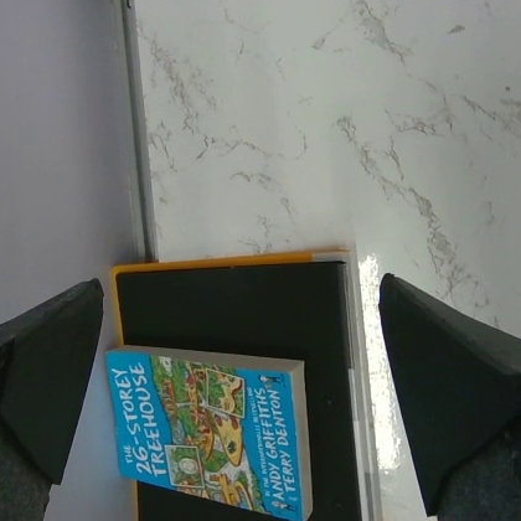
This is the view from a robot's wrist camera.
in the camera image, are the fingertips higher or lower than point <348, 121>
Lower
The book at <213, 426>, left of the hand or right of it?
Left
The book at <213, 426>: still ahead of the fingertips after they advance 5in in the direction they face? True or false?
False
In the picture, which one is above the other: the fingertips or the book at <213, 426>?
The fingertips
